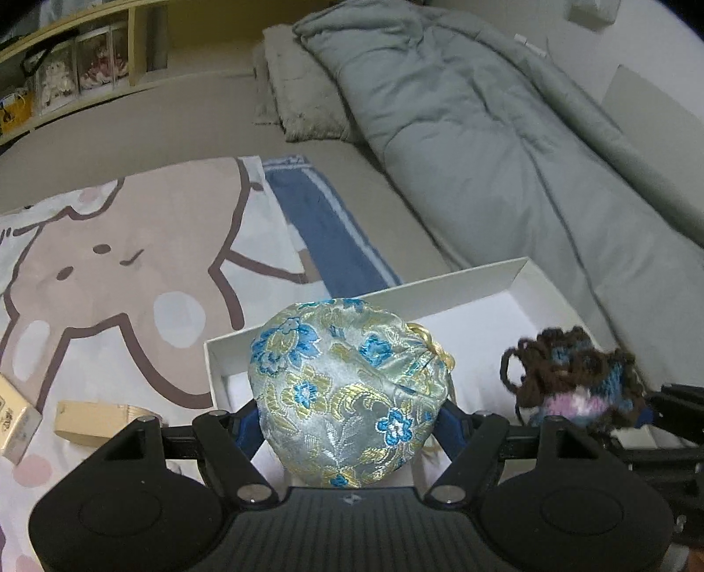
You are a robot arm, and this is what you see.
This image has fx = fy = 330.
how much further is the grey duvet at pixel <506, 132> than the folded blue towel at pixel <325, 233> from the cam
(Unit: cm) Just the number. 5.5
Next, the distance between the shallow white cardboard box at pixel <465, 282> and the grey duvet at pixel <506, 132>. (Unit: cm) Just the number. 30.0
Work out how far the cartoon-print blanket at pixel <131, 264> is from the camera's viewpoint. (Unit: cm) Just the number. 27.2
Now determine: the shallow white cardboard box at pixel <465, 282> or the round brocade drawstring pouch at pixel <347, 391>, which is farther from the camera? shallow white cardboard box
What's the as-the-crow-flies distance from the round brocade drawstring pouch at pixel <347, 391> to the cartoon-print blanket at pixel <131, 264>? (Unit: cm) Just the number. 28.2
